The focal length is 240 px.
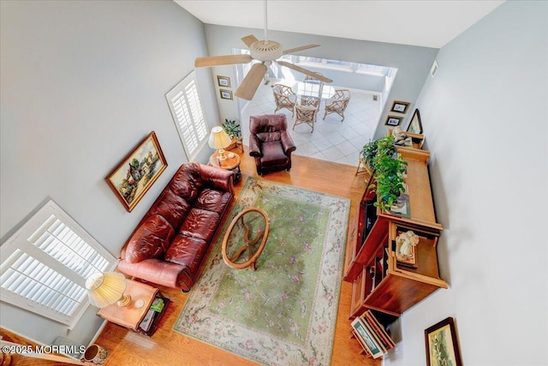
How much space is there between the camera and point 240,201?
4.90m

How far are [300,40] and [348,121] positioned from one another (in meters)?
3.10

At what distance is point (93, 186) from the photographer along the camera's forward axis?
2.83 metres

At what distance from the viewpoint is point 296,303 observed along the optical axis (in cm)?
358

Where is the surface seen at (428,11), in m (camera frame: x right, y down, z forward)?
(1.89, -2.09, 2.96)

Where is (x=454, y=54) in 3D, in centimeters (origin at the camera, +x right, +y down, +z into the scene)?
(246, -175, 331)

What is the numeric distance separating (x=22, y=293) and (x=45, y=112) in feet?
5.59

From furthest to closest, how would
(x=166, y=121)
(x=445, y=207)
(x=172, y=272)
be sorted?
1. (x=166, y=121)
2. (x=172, y=272)
3. (x=445, y=207)

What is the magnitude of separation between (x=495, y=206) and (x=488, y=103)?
1022 millimetres

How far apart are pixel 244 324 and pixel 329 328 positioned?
1.18 meters

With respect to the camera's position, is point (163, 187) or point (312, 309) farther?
point (163, 187)

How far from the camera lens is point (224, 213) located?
431cm

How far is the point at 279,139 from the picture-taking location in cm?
551

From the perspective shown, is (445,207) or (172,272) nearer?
(445,207)

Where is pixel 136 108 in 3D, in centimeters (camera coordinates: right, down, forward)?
(-186, -101, 329)

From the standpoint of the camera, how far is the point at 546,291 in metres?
1.22

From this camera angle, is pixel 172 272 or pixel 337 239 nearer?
pixel 172 272

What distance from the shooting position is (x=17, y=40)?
199cm

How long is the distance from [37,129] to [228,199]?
2658 mm

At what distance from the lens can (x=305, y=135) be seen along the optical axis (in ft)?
21.2

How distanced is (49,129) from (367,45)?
462 cm

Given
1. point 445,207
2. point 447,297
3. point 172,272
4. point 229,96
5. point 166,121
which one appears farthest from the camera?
point 229,96

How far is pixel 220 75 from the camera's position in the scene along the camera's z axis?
17.2 feet
